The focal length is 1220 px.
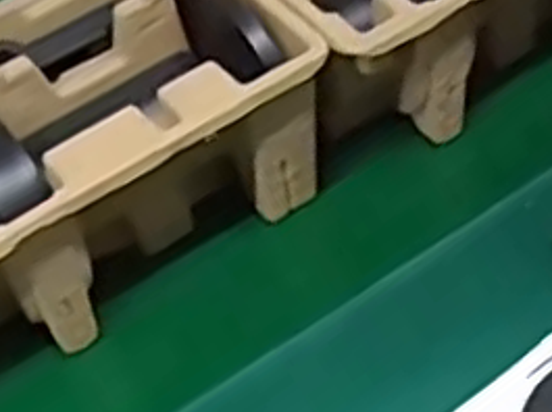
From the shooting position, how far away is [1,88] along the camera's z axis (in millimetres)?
592

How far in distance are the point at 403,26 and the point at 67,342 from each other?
223mm

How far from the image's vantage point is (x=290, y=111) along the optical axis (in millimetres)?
595

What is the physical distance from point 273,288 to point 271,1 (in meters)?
0.166

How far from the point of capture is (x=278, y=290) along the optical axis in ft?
2.222

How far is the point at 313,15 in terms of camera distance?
0.588 metres

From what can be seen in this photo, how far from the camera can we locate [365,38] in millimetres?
580

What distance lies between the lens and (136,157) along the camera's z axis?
54.5 cm

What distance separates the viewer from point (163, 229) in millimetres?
631

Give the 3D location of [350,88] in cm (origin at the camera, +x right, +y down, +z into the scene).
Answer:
(3.8, -5.9, 61.7)

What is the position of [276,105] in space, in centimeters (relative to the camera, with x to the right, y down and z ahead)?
(0.0, -4.8, 58.1)

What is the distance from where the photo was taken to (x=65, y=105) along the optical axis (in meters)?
0.611

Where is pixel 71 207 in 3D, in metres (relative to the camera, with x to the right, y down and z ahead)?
(-0.087, 0.000, 0.533)

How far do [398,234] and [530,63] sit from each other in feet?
0.418

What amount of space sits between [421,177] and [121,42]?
180mm

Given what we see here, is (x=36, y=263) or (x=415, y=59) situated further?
(x=415, y=59)

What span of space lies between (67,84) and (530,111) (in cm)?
26.0

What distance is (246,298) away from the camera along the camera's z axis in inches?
26.53

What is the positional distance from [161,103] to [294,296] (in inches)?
6.36
